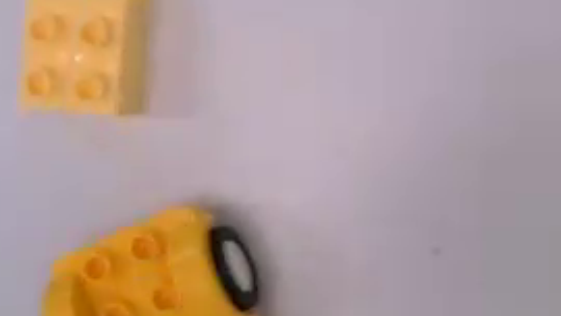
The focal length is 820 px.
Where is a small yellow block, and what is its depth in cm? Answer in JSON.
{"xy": [88, 11], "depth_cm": 24.1}
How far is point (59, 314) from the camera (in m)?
0.23
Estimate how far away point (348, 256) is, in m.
0.25
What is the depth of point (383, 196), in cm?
24.9
